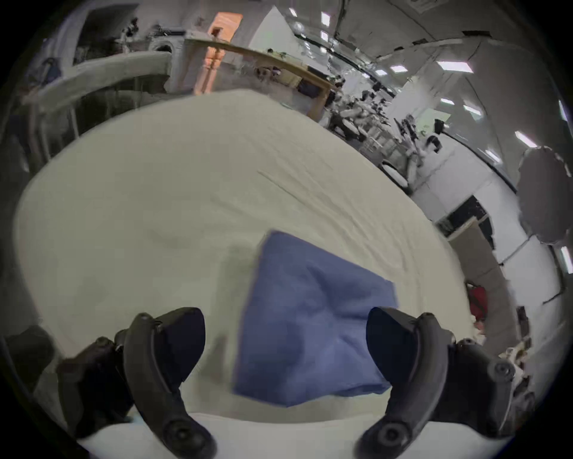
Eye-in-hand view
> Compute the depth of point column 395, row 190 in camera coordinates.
0.855 metres.
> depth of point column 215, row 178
0.255 metres.
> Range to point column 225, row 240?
0.204 metres.
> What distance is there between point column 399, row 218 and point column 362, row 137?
3.688 metres.
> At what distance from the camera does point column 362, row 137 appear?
3.303 metres.
